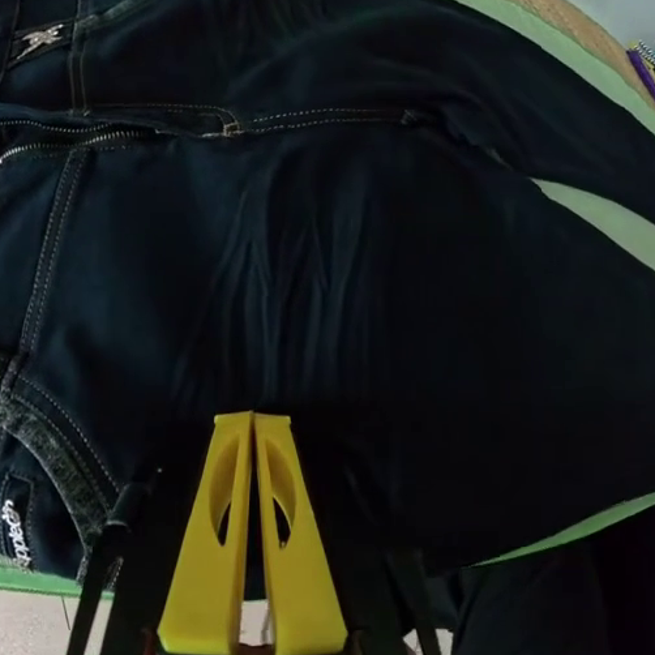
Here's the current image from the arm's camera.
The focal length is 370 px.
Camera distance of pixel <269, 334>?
approx. 6.5 in
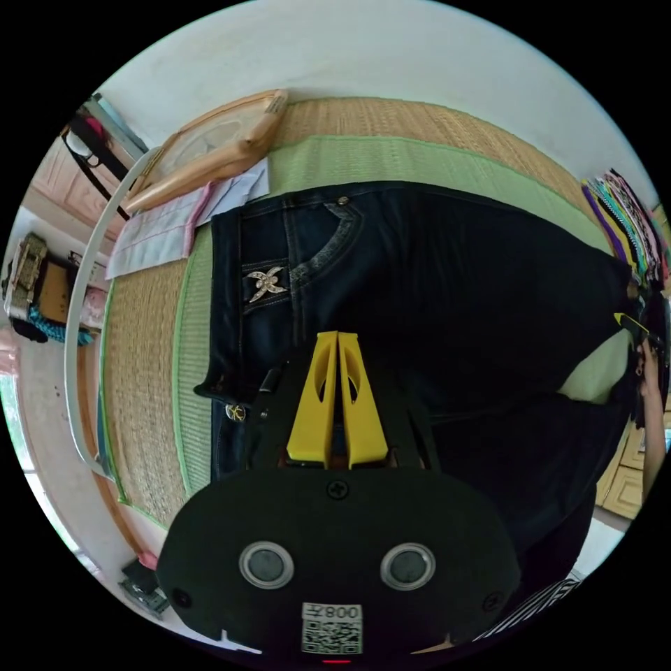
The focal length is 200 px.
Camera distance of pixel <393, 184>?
approx. 7.6 in
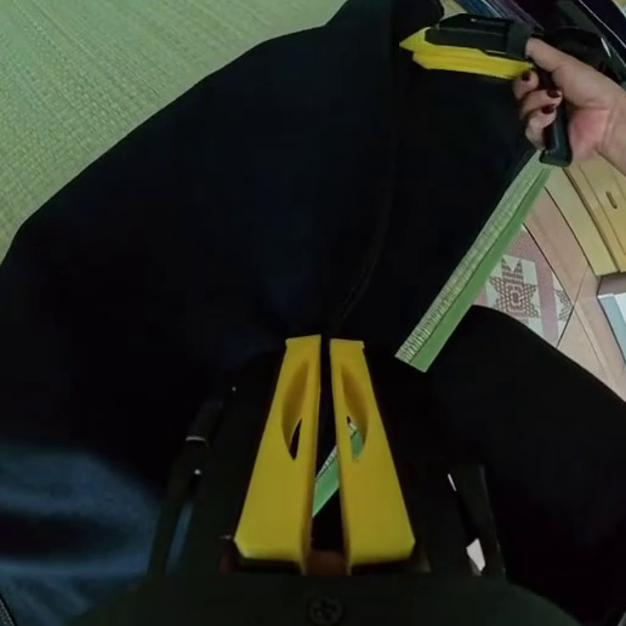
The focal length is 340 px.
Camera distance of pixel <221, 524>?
approx. 2.4 in
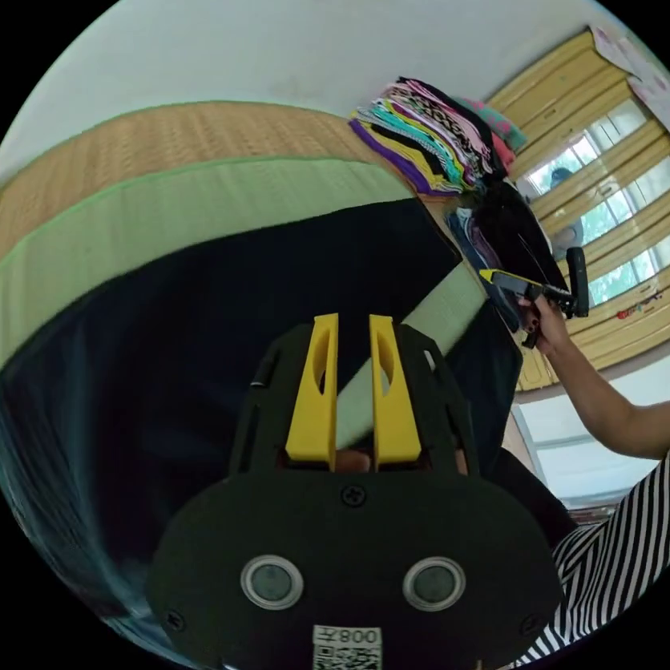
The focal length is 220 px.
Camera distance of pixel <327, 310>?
approx. 10.5 in
